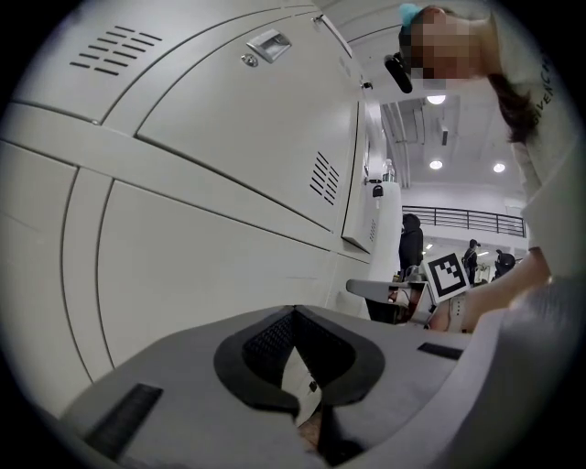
the door located at column 371, row 215 range from camera = 37 cm.
point column 241, row 208 range from camera = 12 cm.
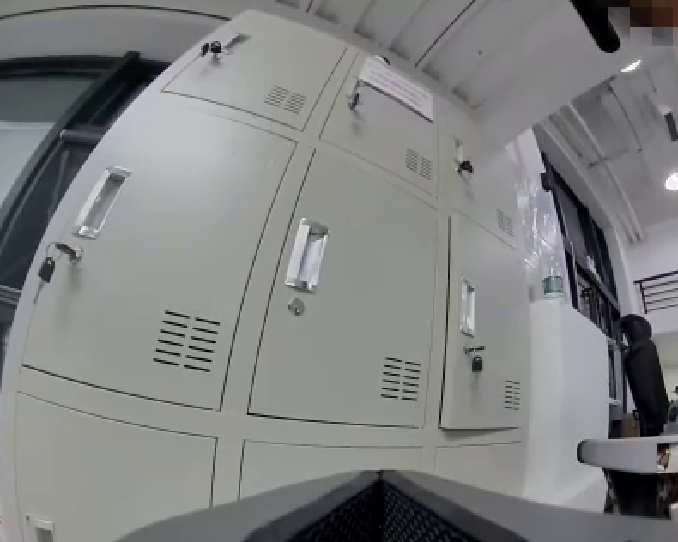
point column 205, row 314 range from camera = 30 cm.
point column 330, row 141 range from camera = 48 cm.
